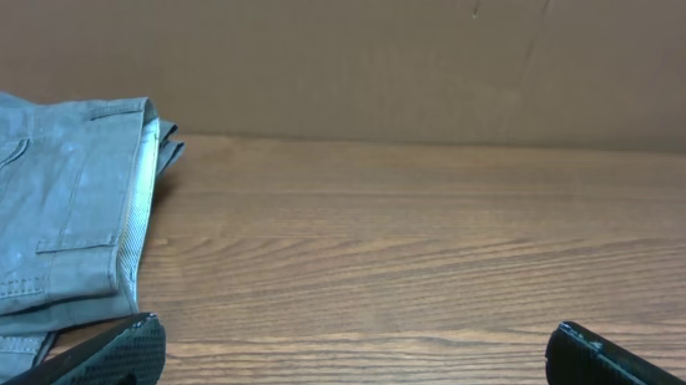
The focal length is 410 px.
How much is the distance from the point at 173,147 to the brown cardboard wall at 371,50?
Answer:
about 11.4 inches
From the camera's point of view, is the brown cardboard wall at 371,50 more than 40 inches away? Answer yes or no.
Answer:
no
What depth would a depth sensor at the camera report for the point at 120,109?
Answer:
about 15.2 inches
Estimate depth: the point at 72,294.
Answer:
about 10.3 inches
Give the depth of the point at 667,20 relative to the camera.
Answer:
about 22.4 inches
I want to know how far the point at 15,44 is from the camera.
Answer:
about 20.4 inches
